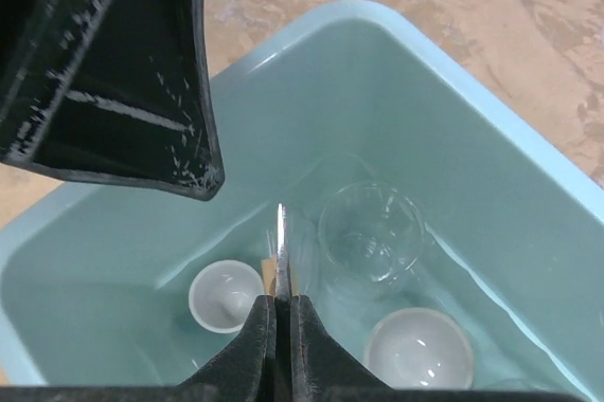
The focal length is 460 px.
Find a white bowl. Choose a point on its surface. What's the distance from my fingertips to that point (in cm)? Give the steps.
Where the fingertips would meet: pixel (284, 305), depth ≈ 15.0 cm
White bowl: pixel (420, 355), depth ≈ 27.3 cm
Ahead = object depth - fingertip depth = 27.3 - 15.0 = 12.3 cm
Right of the fingertips ≈ 7.9 cm
Down from the fingertips ≈ 4.3 cm
Straight-line distance = √(ahead² + right² + down²) = √(12.3² + 7.9² + 4.3²) = 15.2 cm
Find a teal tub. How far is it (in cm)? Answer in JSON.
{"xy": [593, 320], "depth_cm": 20.6}
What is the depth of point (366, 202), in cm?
30.0
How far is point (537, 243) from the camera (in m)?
0.204
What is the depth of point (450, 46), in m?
0.363
